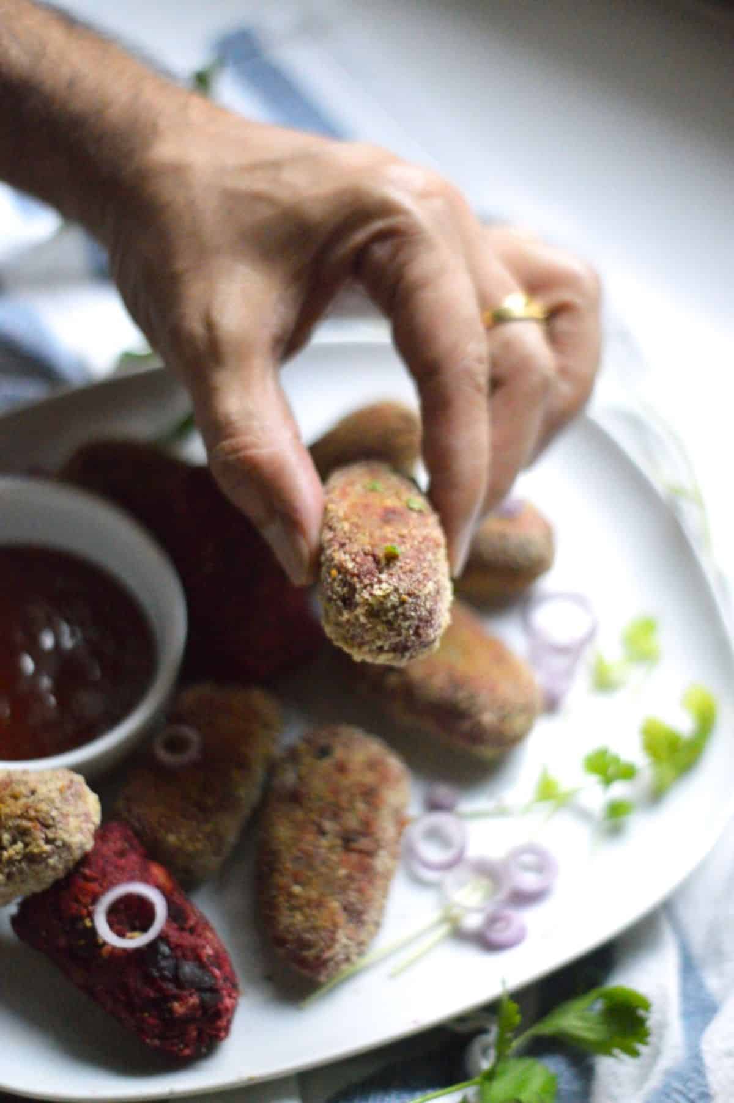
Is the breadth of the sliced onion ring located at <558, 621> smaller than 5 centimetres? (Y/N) Y
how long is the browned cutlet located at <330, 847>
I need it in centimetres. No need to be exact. Maybe 7 centimetres.
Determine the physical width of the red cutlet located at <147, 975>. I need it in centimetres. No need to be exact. 3 centimetres
